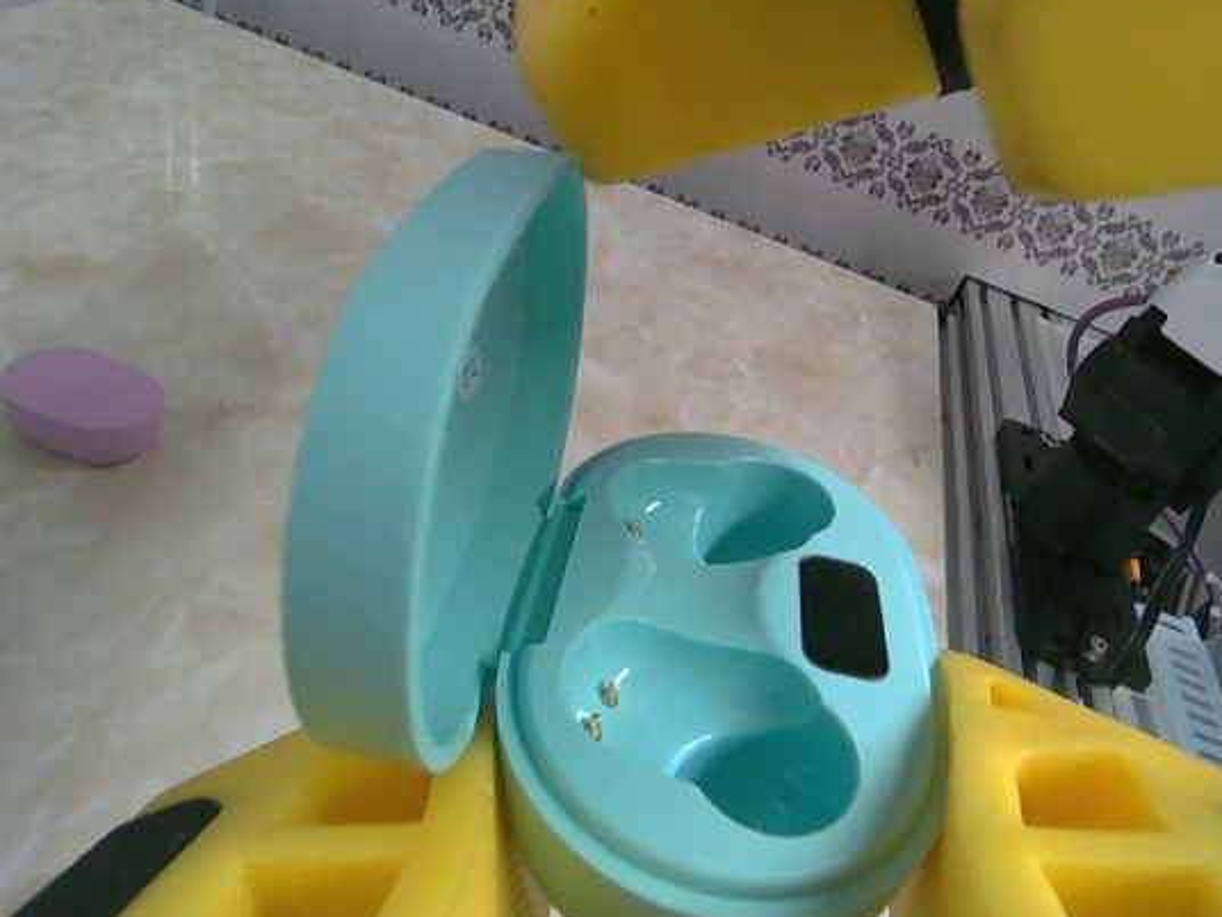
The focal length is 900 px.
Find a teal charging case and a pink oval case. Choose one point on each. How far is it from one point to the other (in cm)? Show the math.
Teal charging case: at (730, 710), depth ≈ 7.6 cm
Pink oval case: at (80, 404), depth ≈ 35.4 cm
Offset in the image plane ≈ 25.5 cm
Depth offset = 35.4 - 7.6 = 27.8 cm
Total distance = √(offset in the image plane² + depth offset²) = √(25.5² + 27.8²) = 37.7 cm
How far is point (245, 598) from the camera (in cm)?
34.0
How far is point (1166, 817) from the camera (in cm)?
6.2
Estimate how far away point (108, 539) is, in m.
0.34
